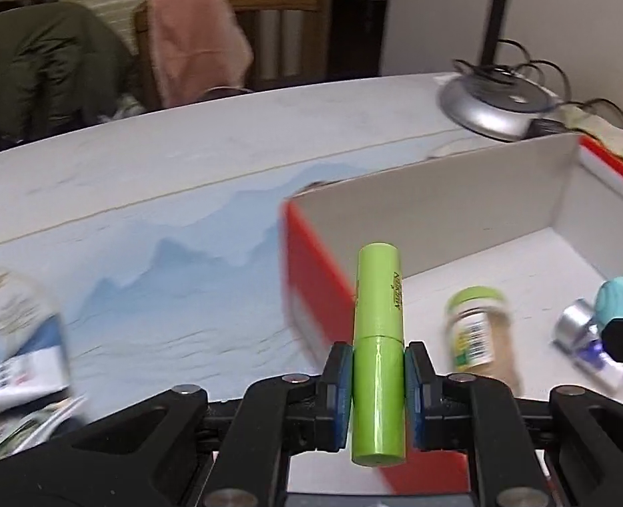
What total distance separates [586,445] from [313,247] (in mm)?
214

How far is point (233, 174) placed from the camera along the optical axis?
51.2 centimetres

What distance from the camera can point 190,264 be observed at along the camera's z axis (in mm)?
416

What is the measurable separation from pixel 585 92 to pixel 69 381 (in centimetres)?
83.2

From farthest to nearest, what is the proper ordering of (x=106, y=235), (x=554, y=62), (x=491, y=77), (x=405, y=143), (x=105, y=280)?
(x=554, y=62)
(x=491, y=77)
(x=405, y=143)
(x=106, y=235)
(x=105, y=280)

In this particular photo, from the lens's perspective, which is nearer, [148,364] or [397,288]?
[397,288]

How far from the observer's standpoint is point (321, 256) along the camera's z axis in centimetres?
26.9

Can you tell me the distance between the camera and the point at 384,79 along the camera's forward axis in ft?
2.312

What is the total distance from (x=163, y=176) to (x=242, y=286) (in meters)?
0.181

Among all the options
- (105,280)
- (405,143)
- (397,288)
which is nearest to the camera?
(397,288)

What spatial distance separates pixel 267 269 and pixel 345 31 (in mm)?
2938

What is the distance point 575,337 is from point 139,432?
33.2 cm

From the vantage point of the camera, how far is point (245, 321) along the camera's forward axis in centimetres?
37.5

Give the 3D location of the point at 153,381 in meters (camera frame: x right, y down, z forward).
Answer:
(-0.112, 0.089, 0.331)

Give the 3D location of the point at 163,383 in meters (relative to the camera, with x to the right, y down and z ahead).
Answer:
(-0.104, 0.090, 0.331)

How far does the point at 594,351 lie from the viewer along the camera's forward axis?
0.323 meters

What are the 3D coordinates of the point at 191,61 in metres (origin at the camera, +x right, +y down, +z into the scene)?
(-0.289, -0.438, 1.083)

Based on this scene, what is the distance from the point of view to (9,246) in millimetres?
424

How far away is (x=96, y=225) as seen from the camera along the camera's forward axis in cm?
44.9

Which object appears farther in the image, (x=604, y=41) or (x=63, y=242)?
(x=604, y=41)

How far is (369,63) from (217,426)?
2.836 meters

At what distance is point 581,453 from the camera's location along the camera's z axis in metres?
0.070

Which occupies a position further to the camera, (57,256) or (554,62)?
(554,62)
